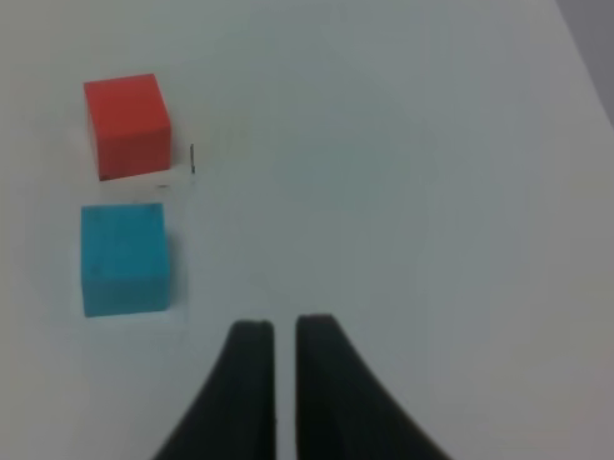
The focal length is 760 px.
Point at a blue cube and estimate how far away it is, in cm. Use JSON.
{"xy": [123, 241], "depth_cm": 36.3}
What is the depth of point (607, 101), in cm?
52.3
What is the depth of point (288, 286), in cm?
40.1
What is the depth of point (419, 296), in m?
0.408
